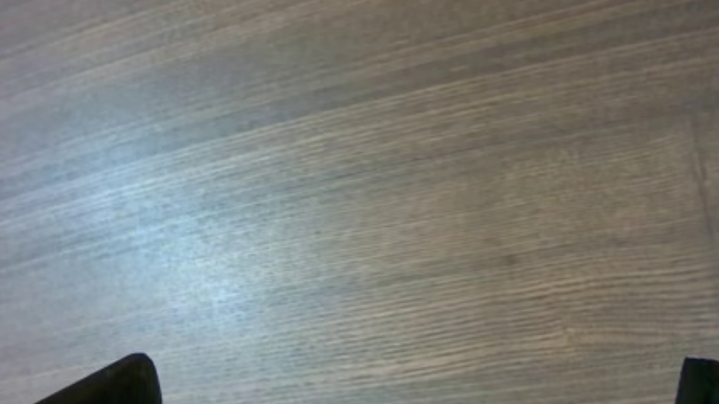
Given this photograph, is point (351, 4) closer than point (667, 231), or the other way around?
point (667, 231)

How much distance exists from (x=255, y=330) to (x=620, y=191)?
0.211 m

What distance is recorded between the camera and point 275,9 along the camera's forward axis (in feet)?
1.062

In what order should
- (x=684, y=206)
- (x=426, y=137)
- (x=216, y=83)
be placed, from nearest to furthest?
(x=684, y=206) < (x=426, y=137) < (x=216, y=83)

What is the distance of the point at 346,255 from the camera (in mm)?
302

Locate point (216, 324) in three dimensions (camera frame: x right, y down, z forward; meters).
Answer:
(-0.080, 0.069, 0.325)

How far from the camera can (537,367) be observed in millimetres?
267

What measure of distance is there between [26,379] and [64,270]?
0.071 meters

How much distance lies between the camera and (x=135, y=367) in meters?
0.093

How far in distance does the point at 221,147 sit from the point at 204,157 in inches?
0.48

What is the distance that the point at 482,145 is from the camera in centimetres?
28.1

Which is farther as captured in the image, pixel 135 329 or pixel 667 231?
pixel 135 329

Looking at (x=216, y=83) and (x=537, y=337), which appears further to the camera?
(x=216, y=83)

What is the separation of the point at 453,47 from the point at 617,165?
0.347ft

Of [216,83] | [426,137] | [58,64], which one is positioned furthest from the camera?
[58,64]

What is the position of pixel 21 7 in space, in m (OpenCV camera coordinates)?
(-0.221, -0.129, 0.382)

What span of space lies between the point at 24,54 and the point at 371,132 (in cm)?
24.4

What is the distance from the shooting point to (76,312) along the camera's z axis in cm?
35.5

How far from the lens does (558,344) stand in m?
0.264

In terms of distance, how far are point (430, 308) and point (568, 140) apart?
0.370 ft

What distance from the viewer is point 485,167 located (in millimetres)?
280

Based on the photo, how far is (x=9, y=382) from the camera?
14.46 inches

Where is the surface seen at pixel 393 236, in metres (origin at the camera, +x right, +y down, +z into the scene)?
(0.019, 0.018, 0.294)
